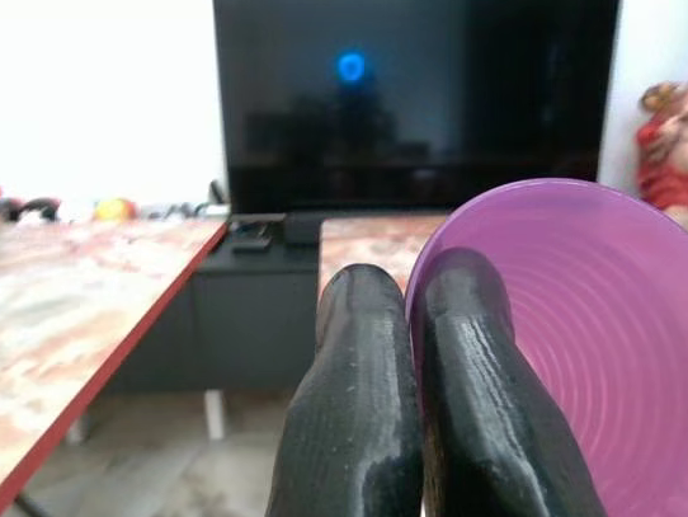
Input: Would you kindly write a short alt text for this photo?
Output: Two dark gripper fingers hold the rim of a purple cup in a room with marble-patterned tabletops and a large screen.
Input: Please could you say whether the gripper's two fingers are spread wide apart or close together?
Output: The two fingers are close together.
Input: camera to the cup at (642, 377) distance pls
Measure in centimeters. Roughly is fine.
Output: Roughly 12 centimetres
Input: whether the spot at pixel (683, 287) is farther from the viewer than the spot at pixel (61, 282)
(yes/no)
Output: No
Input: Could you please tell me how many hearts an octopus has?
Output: Three hearts
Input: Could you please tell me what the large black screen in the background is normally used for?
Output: It is normally used for watching programmes, films or other video.
Input: How much distance lies between the spot at pixel (103, 234) and the cup at (642, 377), point to point in centimeters? Roughly is fine.
Output: Roughly 92 centimetres
